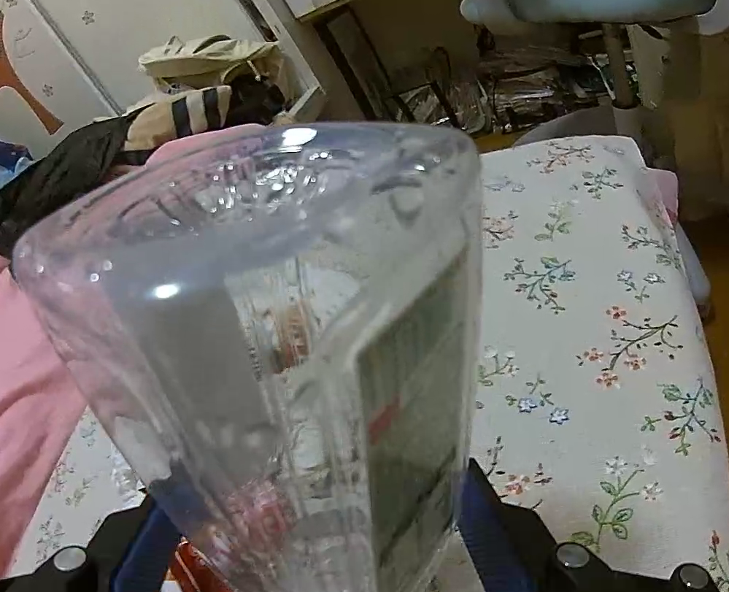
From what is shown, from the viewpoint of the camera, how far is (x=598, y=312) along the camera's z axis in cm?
22.8

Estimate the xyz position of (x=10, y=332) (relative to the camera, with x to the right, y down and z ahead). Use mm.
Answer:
(-494, 34, 487)

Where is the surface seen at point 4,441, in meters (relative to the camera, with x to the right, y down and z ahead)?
(-0.361, 0.135, 0.327)

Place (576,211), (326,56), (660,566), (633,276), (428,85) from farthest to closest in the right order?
(428,85) → (326,56) → (576,211) → (633,276) → (660,566)

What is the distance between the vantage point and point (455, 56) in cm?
145.0

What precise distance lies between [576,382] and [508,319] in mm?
61

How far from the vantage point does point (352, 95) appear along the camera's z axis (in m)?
1.285

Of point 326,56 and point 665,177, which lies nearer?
point 665,177

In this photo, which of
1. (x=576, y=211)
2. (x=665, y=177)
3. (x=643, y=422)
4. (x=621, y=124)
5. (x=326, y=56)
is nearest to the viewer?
(x=643, y=422)

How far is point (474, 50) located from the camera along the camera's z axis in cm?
141.6

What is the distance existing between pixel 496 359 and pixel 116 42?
4.642 ft

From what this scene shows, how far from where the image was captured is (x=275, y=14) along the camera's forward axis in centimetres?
96.9

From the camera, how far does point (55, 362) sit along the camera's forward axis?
0.406 m

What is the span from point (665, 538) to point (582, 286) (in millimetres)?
152

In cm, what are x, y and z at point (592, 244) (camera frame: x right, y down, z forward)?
(14.8, -3.7, 26.5)

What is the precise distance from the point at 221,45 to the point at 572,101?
3.405 ft

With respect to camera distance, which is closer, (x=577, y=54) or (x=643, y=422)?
(x=643, y=422)

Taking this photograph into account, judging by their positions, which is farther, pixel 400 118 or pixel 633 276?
pixel 400 118

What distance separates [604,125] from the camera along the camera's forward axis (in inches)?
32.13

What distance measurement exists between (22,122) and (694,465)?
6.347ft

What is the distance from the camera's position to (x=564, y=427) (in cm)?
19.0

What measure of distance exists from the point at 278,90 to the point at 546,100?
814mm

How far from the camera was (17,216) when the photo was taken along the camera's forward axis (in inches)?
40.18
